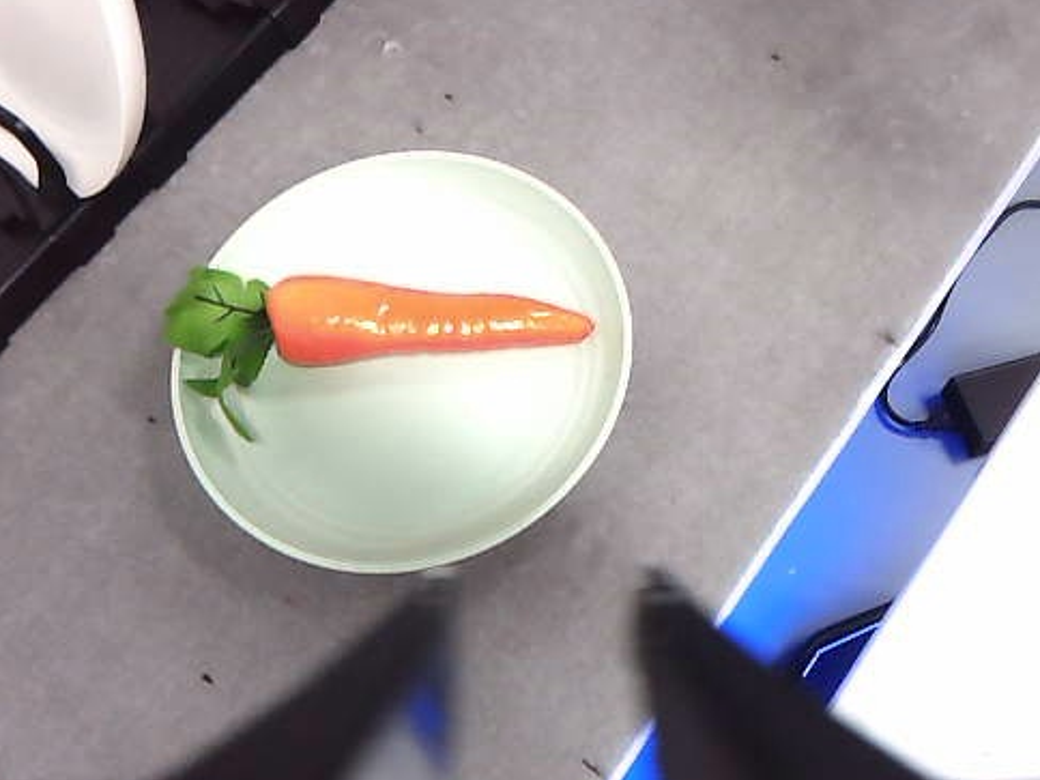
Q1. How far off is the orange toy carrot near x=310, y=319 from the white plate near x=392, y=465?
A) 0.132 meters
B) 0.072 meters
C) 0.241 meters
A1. B

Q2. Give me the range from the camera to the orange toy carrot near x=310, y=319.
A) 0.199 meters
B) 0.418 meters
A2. B

